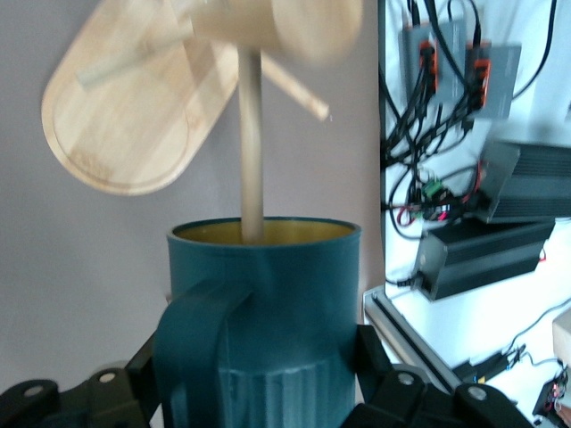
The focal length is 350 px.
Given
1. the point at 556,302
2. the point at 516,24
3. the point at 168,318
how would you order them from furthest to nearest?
the point at 556,302
the point at 516,24
the point at 168,318

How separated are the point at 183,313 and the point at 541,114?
0.658m

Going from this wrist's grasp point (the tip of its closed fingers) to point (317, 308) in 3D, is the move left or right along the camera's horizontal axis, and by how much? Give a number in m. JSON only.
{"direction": "right", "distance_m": 0.020}

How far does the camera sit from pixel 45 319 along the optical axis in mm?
409

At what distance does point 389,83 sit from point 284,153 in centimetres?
15.9

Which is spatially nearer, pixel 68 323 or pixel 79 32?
pixel 79 32

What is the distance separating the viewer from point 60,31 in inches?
11.47

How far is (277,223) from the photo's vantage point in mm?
171

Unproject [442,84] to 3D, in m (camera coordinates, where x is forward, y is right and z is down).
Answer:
(0.401, 0.181, -0.156)

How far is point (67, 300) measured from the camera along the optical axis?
408 mm

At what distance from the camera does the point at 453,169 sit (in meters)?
0.532

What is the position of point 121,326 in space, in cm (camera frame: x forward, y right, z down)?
(45.1, -21.9, 14.3)

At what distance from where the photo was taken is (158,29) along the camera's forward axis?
1.004ft

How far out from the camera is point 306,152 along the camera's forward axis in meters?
0.427

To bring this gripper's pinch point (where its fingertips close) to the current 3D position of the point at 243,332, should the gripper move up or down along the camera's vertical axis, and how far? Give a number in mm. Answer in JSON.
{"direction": "up", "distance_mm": 26}

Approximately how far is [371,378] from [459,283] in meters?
0.535

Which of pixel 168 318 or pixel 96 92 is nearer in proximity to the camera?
pixel 168 318

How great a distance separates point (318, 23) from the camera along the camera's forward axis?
84 mm

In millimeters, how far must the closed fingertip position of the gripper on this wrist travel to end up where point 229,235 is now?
56

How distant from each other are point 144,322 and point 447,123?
19.13 inches

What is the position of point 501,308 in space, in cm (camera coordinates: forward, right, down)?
(80.9, 50.4, 21.5)

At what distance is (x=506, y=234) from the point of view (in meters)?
0.568

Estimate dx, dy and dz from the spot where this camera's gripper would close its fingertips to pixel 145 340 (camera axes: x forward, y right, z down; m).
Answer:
(0.311, -0.186, 0.107)

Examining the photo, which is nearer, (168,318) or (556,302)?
(168,318)

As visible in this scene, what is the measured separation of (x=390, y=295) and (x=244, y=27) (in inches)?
23.07

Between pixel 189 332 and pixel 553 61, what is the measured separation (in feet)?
2.122

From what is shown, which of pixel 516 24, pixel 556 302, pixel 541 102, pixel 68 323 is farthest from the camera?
pixel 556 302
